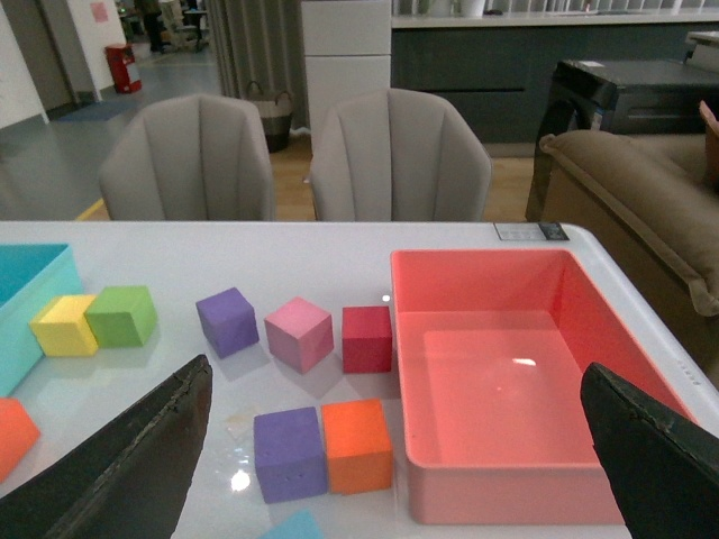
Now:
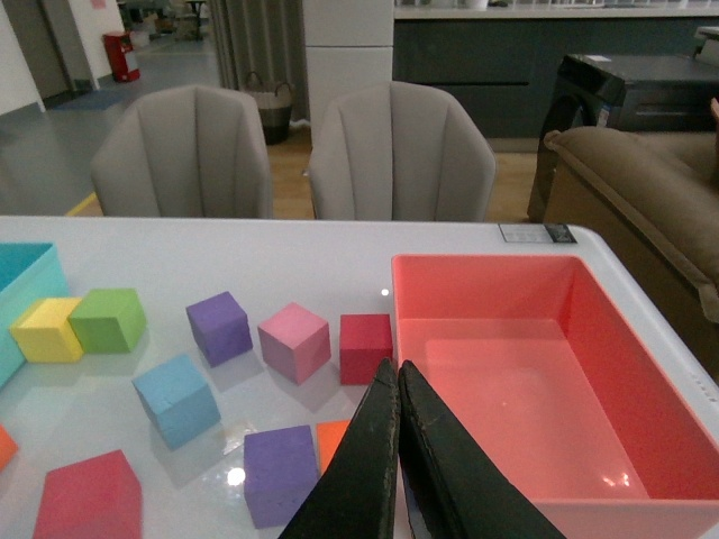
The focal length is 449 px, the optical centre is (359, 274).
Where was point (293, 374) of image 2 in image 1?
[298, 363]
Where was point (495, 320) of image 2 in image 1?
[491, 313]
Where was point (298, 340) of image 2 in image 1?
[302, 331]
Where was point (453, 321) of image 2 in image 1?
[450, 314]
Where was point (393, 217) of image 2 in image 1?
[393, 218]
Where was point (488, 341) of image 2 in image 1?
[483, 332]
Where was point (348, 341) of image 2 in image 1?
[350, 332]
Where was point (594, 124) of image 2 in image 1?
[588, 127]
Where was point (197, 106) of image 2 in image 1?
[200, 114]
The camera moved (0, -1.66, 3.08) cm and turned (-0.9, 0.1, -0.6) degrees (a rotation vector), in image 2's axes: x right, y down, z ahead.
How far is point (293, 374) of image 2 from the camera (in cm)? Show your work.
Same point in image 1: (298, 363)
Lens distortion: small
Without the rotation = (298, 363) rotated by (0.9, -0.1, 0.6) degrees = (296, 355)
Disparity in y = 355 - 374 = -19 px
Pixels from centre = 355 - 274 = 81 px
Depth = (focal length × move down - pixels from centre × move ahead) / disparity = (449 × (-1.66) - 81 × 3.08) / (-19) = (-745.34 - 249.48) / (-19) = -994.82 / (-19) = 52.4 cm
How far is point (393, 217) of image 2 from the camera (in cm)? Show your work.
Same point in image 1: (393, 218)
Lens distortion: small
Without the rotation = (393, 218) rotated by (0.9, -0.1, 0.6) degrees = (393, 211)
Disparity in y = 211 - 217 = -6 px, too small to triangulate
Depth ≈ 110.9 cm
